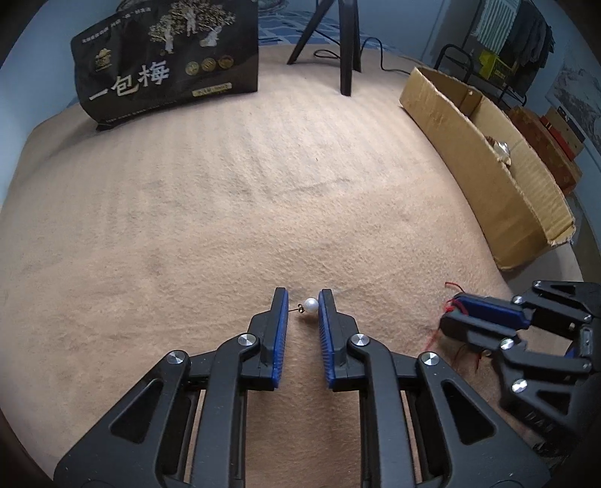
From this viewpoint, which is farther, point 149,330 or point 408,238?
point 408,238

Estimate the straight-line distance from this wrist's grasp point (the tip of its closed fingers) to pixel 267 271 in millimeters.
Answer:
26

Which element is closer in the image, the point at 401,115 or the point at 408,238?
the point at 408,238

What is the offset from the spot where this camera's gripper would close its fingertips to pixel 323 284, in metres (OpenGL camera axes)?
(0.014, 0.006, -0.007)

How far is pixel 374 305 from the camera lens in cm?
13.4

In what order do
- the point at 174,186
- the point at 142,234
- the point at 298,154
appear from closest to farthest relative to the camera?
1. the point at 142,234
2. the point at 174,186
3. the point at 298,154

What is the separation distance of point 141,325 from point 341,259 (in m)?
0.136

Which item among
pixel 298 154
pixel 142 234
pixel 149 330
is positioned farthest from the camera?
pixel 298 154

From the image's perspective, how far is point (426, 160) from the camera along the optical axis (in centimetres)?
20.9

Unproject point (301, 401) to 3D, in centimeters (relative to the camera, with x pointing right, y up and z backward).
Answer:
(0.0, -9.0, -10.4)

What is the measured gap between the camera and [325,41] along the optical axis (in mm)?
449

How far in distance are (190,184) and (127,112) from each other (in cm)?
17.7

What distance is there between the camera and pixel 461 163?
18.3 cm

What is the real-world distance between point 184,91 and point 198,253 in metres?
0.206

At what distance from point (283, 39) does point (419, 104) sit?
44.5 centimetres

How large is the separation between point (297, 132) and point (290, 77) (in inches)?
5.82

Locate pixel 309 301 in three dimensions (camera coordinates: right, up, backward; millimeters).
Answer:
(4, -35, -124)

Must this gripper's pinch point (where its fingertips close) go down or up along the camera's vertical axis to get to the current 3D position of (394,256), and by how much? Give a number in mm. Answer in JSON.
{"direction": "up", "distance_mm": 21}

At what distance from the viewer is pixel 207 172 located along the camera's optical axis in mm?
171

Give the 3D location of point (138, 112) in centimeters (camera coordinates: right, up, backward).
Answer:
(-20.3, 15.5, -20.4)

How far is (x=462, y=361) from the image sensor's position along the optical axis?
4.65 inches

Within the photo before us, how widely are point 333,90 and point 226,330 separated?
299mm

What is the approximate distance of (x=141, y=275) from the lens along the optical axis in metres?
0.125

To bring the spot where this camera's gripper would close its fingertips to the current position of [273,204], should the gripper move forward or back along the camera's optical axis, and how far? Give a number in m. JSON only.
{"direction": "forward", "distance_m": 0.031}

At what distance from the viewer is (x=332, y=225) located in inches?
6.22

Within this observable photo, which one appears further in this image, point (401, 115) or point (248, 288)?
point (401, 115)

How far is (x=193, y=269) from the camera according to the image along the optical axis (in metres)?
0.133
